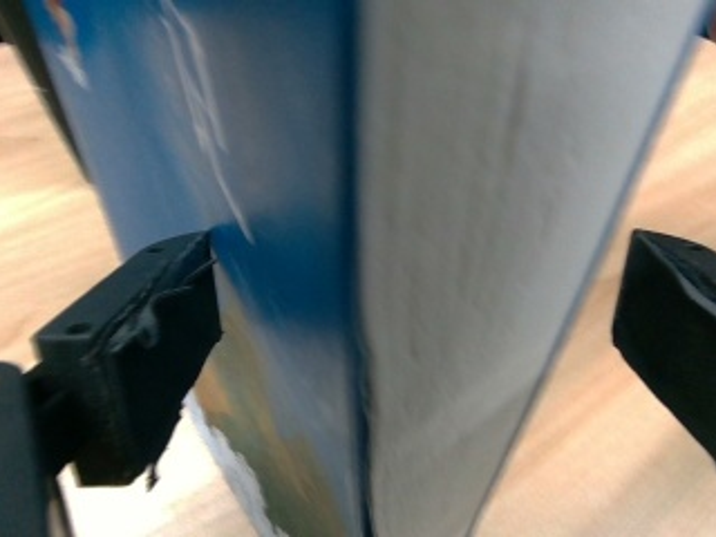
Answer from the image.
Is the surface at (14, 142) nearer the camera than the surface at (636, 495) is? no
Is the surface at (200, 350) nearer the camera than the surface at (39, 240) is? yes
Is the surface at (705, 88) nearer the camera than the surface at (36, 303) is? no
Checking: how far is the surface at (200, 350) from the surface at (638, 401)? approximately 0.173m
What depth does the camera see the surface at (638, 401) at? approximately 0.184m
The surface at (705, 88) is how far from the surface at (14, 142)? approximately 0.511m
Estimate, in the real 3D scene, the distance from the surface at (36, 303) to the surface at (636, 495). approximately 0.262m
